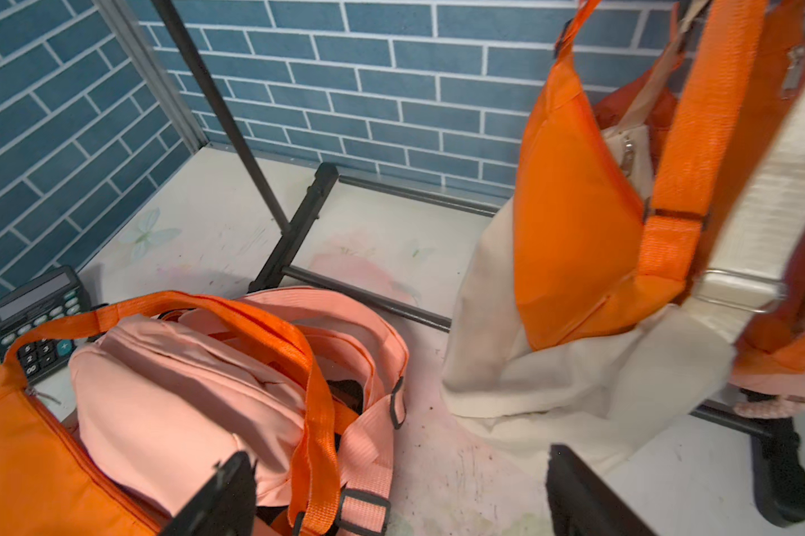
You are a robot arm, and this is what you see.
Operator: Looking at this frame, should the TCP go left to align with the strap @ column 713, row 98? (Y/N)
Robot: N
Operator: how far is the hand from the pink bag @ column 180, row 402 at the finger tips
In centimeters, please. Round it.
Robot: Around 28 centimeters
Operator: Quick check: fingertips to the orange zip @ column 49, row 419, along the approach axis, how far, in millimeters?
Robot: Around 165 millimeters
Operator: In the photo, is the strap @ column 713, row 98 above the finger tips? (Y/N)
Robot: Y
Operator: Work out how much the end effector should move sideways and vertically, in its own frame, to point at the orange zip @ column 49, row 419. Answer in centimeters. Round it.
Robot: Left 29 centimeters, then down 18 centimeters
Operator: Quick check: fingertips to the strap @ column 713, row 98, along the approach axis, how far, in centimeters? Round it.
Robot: Around 13 centimeters
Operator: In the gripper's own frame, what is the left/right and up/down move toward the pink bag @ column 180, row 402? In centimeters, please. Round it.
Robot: Left 17 centimeters, then down 15 centimeters
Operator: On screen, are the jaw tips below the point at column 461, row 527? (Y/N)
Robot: N
